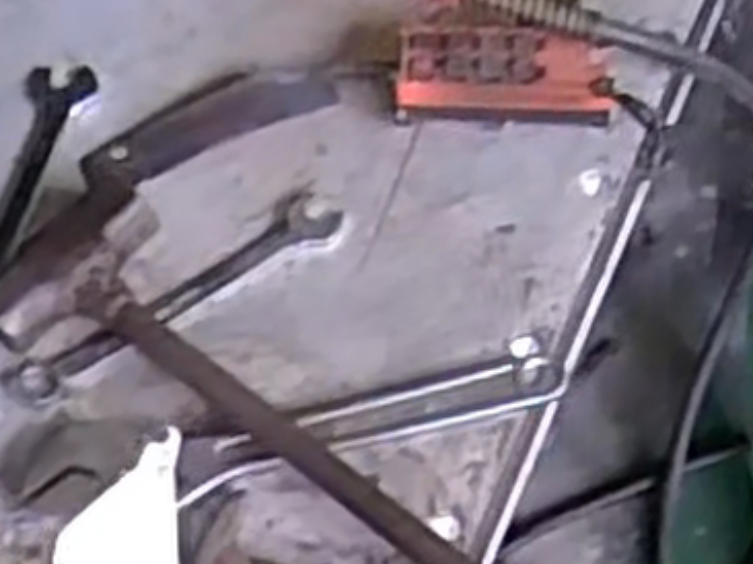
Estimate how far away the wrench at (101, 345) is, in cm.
109.6
